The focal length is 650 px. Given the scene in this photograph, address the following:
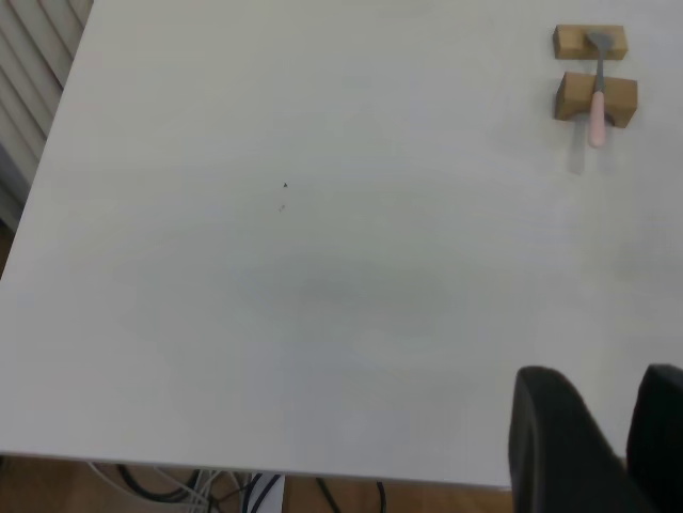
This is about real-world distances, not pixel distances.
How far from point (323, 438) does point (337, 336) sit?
7.7 centimetres

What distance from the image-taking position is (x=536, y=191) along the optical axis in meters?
0.552

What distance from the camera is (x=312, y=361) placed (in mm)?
489

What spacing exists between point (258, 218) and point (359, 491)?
3.053ft

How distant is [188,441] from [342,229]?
0.666 ft

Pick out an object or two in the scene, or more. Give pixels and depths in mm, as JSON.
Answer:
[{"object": "spoon", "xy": [599, 108], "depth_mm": 549}]

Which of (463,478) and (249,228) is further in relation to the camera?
(249,228)

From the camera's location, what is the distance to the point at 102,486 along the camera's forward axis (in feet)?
4.536

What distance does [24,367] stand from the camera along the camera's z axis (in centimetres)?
49.3

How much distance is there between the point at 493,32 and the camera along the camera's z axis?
636 mm

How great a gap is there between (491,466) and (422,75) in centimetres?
35.7

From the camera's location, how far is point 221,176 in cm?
56.7

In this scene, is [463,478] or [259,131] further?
[259,131]

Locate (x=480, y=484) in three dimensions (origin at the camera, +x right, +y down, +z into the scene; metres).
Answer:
(0.090, 0.150, 0.447)

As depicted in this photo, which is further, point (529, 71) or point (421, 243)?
point (529, 71)

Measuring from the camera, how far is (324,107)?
59.9 cm

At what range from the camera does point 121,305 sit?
1.685 ft

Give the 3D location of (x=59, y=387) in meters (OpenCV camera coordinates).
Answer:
(-0.213, 0.091, 0.485)
